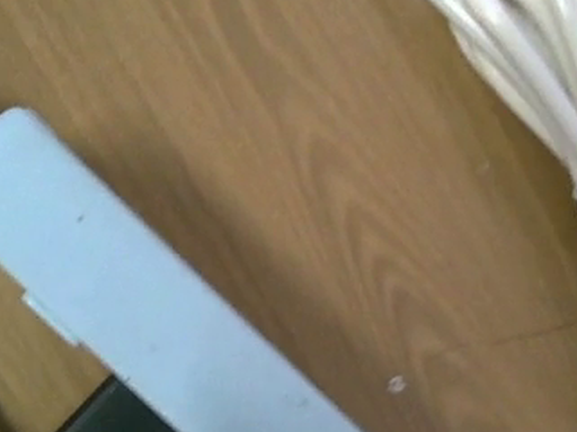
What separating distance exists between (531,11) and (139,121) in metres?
0.114

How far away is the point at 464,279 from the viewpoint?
0.718ft

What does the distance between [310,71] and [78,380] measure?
0.109m

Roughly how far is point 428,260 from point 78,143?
10.7cm

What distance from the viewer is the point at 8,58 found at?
0.190 m

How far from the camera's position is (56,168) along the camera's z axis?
0.484ft

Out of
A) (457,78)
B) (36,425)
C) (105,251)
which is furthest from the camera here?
(457,78)

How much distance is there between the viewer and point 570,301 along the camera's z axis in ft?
0.750

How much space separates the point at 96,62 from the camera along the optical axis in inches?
7.72

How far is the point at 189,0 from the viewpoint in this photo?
8.08 inches

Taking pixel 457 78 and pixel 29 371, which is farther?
pixel 457 78

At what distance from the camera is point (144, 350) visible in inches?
5.76

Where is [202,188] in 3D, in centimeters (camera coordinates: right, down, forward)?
(-2.4, -0.7, 20.0)

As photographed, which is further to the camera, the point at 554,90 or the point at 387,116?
the point at 387,116

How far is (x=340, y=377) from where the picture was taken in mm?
204

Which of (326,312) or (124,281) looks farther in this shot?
(326,312)

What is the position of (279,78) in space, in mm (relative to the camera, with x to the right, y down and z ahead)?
(-2, -40, 210)

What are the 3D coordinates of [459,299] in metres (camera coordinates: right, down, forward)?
(0.054, 0.026, 0.218)

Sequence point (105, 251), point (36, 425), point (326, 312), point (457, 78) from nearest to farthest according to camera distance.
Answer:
point (105, 251) → point (36, 425) → point (326, 312) → point (457, 78)

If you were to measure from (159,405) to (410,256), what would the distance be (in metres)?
0.098

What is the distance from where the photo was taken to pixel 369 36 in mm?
219

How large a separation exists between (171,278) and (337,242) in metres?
0.071

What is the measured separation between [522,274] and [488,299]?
0.015 metres
